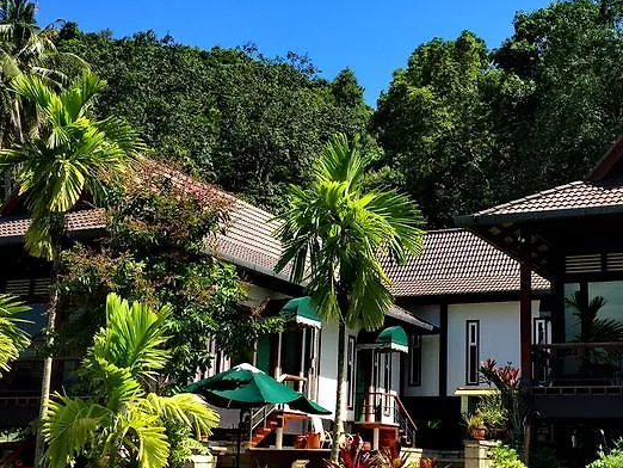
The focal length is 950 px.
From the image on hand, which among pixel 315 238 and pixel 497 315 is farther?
pixel 497 315

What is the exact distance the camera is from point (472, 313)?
24856mm

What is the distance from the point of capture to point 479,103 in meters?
35.5

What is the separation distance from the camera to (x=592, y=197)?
15333mm

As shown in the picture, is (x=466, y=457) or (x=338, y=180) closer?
(x=466, y=457)

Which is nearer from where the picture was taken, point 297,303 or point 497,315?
point 297,303

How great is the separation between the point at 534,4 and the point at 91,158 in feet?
97.6

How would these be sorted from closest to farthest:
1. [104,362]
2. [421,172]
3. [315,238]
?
[104,362] → [315,238] → [421,172]

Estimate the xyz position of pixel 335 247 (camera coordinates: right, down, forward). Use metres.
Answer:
(0.39, 0.22, 15.07)

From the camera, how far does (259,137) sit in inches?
1412

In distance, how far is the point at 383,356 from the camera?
935 inches

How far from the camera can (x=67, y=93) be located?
13.2 m

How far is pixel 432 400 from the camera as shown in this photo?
972 inches

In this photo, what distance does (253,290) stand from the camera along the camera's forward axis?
18.7 m

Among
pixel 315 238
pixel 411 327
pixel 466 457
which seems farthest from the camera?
pixel 411 327

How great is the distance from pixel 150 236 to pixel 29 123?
873 inches

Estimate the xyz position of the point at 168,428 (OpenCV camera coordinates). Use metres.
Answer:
(-1.71, 2.34, 11.60)

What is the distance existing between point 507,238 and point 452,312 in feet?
30.9

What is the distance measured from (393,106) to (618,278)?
2427 centimetres

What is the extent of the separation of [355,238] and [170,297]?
3286 mm

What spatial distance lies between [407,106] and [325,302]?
24413mm

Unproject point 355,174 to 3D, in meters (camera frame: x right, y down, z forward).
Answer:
(0.73, -0.98, 15.70)

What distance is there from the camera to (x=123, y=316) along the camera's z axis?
10.1 metres
